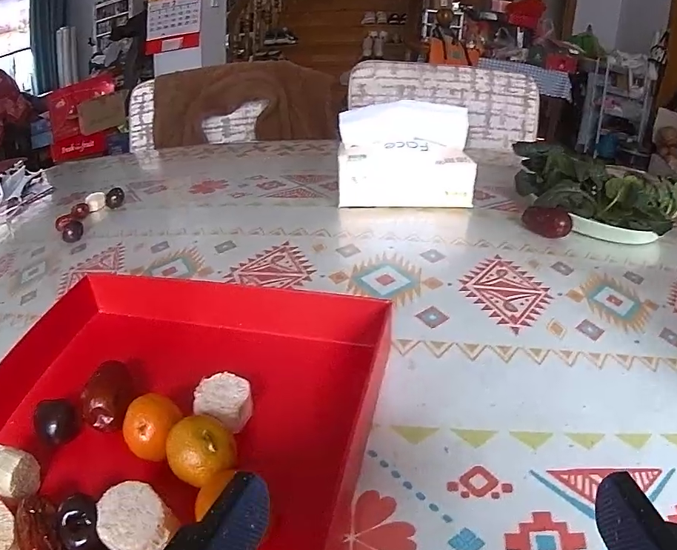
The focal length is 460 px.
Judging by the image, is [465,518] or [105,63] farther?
[105,63]

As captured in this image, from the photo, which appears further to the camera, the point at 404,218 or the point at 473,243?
the point at 404,218

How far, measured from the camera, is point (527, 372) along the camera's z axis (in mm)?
253

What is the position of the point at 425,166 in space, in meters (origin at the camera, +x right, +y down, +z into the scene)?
(0.084, -0.110, 0.446)

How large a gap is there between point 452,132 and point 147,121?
30.86 inches

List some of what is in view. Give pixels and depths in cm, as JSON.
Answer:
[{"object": "tissue box", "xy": [405, 170], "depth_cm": 44.8}, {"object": "red fruit", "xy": [545, 222], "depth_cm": 40.5}, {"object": "red tray", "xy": [315, 325], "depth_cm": 27.7}]

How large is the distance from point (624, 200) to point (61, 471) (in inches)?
20.36

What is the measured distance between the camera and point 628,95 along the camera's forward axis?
3.154 m

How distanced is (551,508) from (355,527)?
0.299 feet

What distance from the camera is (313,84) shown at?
924 millimetres

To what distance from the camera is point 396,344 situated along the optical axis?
28.1 cm

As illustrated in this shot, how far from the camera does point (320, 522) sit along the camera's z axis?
6.92 inches

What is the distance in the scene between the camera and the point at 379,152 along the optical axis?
0.450 meters

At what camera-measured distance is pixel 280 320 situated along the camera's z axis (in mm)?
283

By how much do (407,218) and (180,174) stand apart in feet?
1.194

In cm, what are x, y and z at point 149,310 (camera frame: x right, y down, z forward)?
(-13.8, 2.1, 31.0)

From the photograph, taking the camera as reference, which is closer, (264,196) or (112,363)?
(112,363)

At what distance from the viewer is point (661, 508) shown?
0.158 metres
